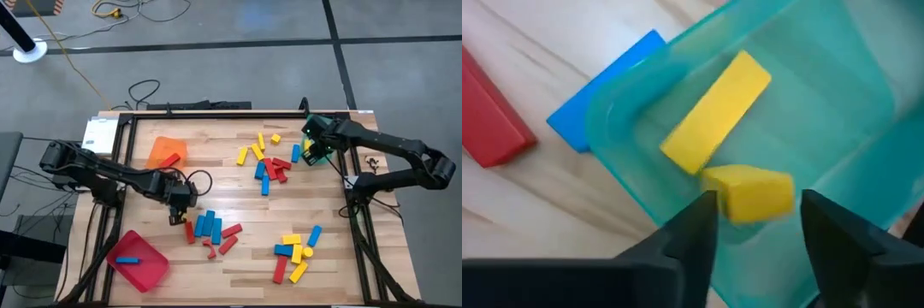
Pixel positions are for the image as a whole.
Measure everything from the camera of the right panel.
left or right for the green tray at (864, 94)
Right.
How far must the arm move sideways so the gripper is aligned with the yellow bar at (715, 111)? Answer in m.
0.021 m to the left.
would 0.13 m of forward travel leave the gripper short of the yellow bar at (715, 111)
No.
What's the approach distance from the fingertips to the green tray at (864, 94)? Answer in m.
0.112 m.
